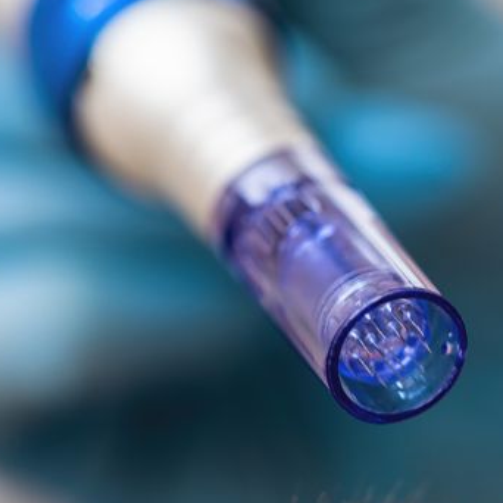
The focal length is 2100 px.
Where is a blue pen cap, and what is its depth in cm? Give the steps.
Pixel: (340, 286)
Edges: (246, 171), (433, 403)
Size in the image = sqrt((433 - 246)^2 + (403 - 171)^2) = 298 px
True size ≈ 2.6 cm
Distance from the camera = focal length * true size / size in the image = 2100 * 2.6 / 298 = 18.3 cm
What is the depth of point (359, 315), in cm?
17.3
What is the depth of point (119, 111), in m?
0.220
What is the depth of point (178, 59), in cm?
21.4
